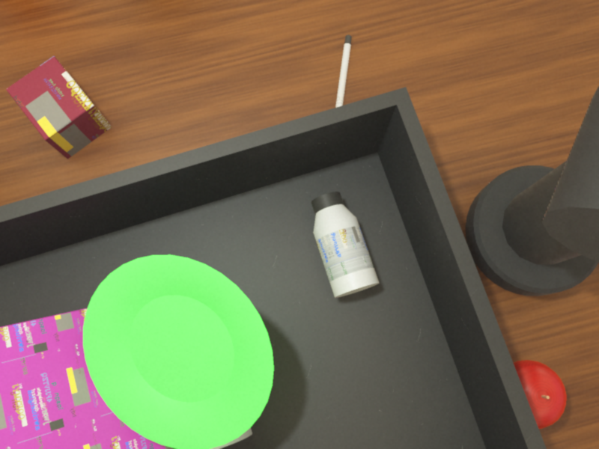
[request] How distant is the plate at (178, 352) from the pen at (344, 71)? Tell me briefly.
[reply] Around 34.0 centimetres.
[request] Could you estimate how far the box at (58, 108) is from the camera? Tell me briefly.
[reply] It's about 54.2 centimetres away.
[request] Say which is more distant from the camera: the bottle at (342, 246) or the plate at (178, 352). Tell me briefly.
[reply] The bottle is the farther one.
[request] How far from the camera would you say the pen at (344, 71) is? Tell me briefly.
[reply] The depth is 60.5 centimetres.
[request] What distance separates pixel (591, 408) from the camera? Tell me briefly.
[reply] 53.7 centimetres.
